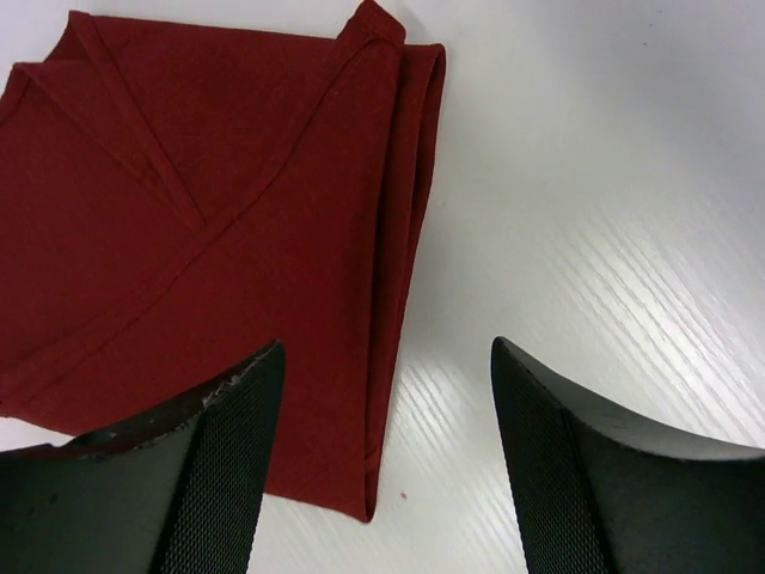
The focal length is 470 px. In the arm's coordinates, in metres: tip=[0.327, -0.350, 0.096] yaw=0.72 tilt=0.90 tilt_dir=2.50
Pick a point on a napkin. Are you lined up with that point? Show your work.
Napkin: at (215, 227)
Where the gripper would land, going straight down: (428, 326)
Gap right in the image ≈ -0.112 m
Gap up in the image ≈ 0.051 m
Image right, in the arm's axes = (cos(yaw), sin(yaw)) = (cos(0.72), sin(0.72)) = (0.752, 0.659)
Image up, in the arm's axes = (-sin(yaw), cos(yaw)) = (-0.659, 0.752)
Move = gap right × image right + gap up × image up = -0.112 × (0.752, 0.659) + 0.051 × (-0.659, 0.752) = (-0.118, -0.035) m
New position = tip + move = (0.327, -0.350) + (-0.118, -0.035) = (0.209, -0.385) m
Distance to move = √((-0.118)² + (-0.035)²) = 0.123 m
Lined up (within 0.02 m)? 0.123 ≥ 0.02, so no
